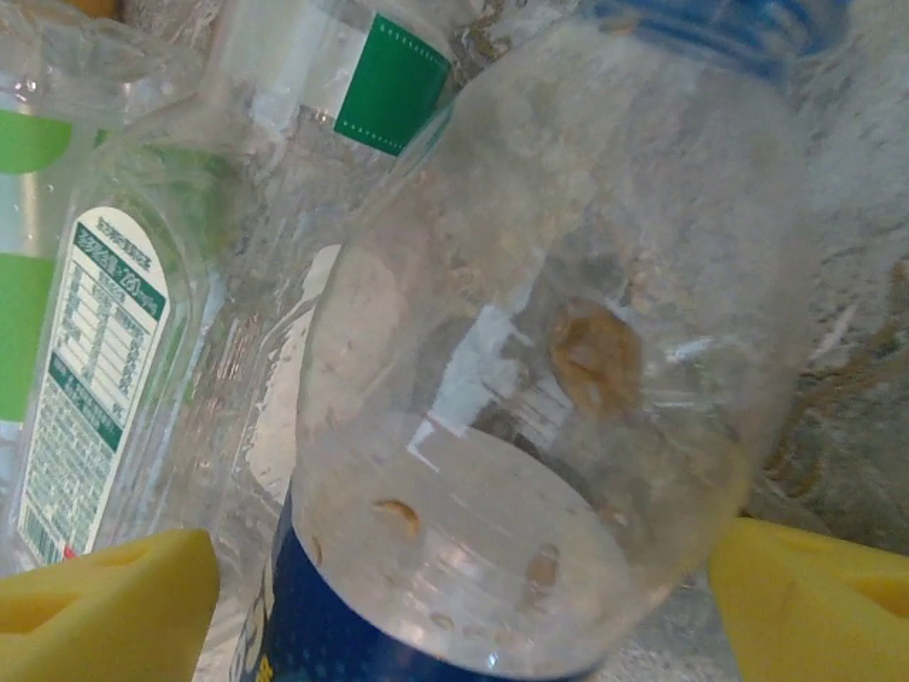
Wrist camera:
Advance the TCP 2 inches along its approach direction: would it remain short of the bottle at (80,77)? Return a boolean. True
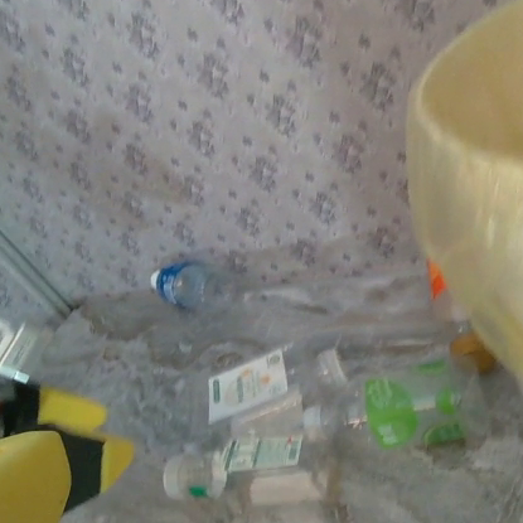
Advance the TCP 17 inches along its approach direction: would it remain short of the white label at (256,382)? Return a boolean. False
